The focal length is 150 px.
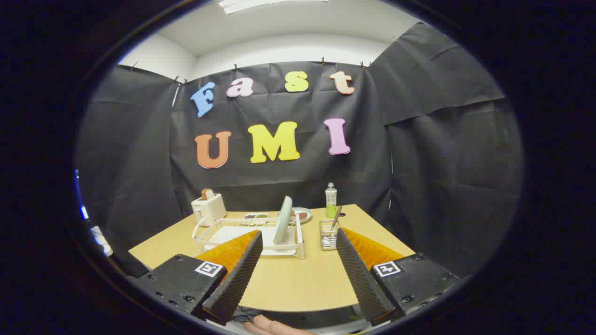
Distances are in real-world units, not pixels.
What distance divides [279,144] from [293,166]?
19.4 centimetres

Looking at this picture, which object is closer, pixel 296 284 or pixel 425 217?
pixel 296 284

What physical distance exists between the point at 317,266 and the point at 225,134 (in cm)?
106.5

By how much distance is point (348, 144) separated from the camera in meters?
1.038

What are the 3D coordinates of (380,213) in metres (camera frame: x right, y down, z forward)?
(0.653, 0.413, 1.029)

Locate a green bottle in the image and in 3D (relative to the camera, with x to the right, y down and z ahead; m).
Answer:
(330,200), at (0.168, 0.194, 0.754)

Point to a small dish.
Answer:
(302, 214)

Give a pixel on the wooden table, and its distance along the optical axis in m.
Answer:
(297,281), 0.288 m

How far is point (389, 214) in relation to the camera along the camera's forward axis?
39.49 inches

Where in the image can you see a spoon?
(336,217)

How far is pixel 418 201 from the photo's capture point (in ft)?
2.346

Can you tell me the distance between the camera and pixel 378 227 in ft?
1.788

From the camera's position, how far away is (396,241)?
0.398 meters

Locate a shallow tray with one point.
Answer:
[256, 216]

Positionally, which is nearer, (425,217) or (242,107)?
(425,217)

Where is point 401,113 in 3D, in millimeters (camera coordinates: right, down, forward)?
(722, -447, 816)

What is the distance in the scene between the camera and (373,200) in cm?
102.3

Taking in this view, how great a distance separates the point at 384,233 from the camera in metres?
0.479

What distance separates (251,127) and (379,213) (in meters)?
1.229

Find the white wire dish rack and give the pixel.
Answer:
(217,232)

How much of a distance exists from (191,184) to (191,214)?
293 mm

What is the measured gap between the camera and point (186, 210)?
955 mm
